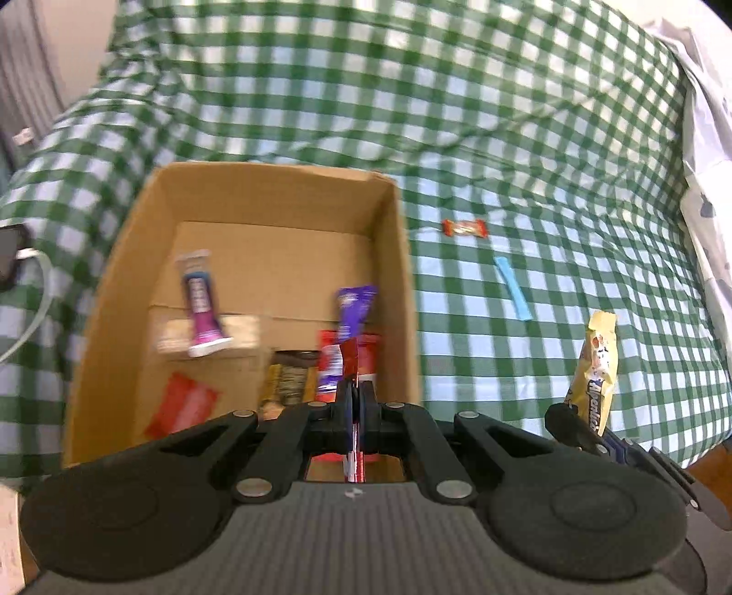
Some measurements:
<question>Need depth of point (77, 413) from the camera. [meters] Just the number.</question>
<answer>0.192</answer>
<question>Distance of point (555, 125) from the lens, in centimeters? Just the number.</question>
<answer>49.5</answer>
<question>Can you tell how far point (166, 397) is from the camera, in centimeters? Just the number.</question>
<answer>28.7</answer>
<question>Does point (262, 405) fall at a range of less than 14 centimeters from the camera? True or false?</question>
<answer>false</answer>
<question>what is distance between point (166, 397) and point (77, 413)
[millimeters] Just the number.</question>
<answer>102</answer>
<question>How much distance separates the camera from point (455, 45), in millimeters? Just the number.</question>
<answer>415</answer>
